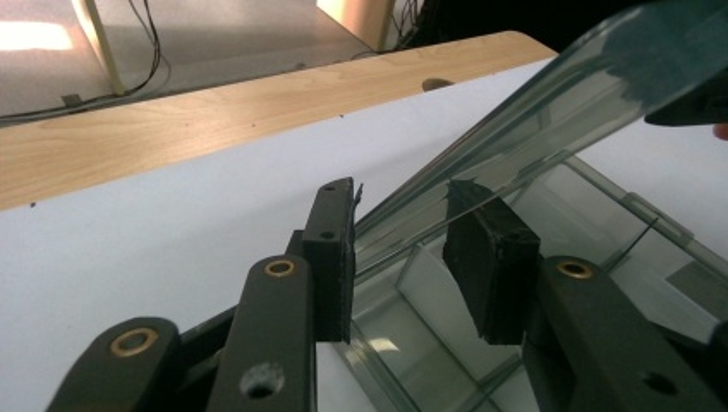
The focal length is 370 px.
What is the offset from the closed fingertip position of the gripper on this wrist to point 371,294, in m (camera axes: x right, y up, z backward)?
(-0.006, -0.044, -0.084)

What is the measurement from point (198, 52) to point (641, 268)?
1.745 metres

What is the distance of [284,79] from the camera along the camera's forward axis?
0.355 meters

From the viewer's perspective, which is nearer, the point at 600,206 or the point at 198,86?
the point at 600,206

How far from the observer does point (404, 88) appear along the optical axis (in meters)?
0.386

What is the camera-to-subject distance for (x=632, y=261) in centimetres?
19.2

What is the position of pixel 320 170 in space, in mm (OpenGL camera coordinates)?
(-30, 24, -253)

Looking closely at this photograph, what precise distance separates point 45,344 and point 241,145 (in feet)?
0.490

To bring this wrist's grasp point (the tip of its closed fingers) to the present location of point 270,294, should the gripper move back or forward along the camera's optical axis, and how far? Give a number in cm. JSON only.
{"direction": "back", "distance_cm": 4.7}

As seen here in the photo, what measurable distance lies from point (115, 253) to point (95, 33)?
1.356 m

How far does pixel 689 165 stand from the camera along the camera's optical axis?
340mm

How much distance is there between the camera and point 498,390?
17.3 cm

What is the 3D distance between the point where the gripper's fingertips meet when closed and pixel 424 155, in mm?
180

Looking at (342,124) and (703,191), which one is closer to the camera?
(342,124)

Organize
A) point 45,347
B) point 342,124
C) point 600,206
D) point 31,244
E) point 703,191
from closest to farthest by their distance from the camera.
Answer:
point 45,347 < point 31,244 < point 600,206 < point 342,124 < point 703,191

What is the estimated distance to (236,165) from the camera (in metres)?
0.242

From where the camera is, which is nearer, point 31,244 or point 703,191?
point 31,244

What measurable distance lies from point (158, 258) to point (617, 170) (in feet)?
1.150

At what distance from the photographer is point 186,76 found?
144.7 cm

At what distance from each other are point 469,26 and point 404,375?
1.580 meters

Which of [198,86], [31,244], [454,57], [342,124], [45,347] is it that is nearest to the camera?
[45,347]

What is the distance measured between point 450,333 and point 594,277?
0.132 metres

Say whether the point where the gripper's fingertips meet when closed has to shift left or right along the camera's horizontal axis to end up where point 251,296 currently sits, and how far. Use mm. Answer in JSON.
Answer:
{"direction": "left", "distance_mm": 29}

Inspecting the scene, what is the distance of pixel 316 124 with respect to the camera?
0.931 ft

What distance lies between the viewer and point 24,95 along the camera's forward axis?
1.229 m

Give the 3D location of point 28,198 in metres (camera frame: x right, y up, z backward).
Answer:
(-0.200, 0.005, -0.220)

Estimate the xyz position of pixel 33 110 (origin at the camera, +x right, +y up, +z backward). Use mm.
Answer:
(-1065, 308, -1191)
